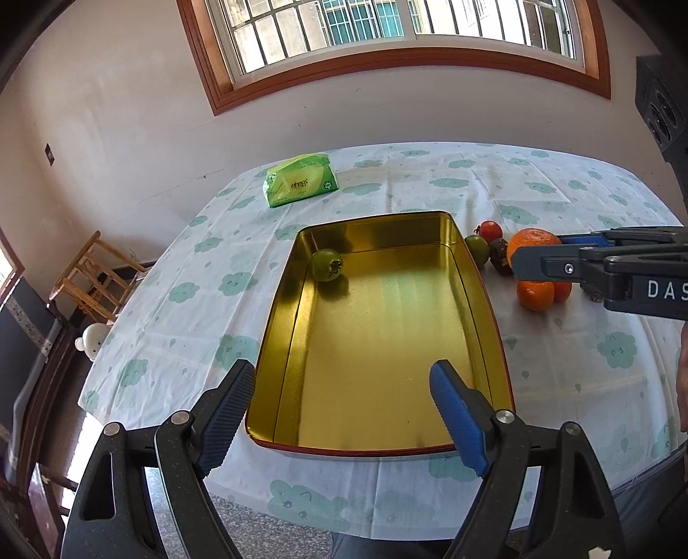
range the green fruit at (x=326, y=262) to the green tissue pack at (x=299, y=177): 24.7 cm
range the red tomato at (x=490, y=231) to the gold metal tray at (x=349, y=348): 21.2 cm
lens-to-gold metal tray distance: 23.7 cm
the green tissue pack depth from viewpoint: 44.3 cm
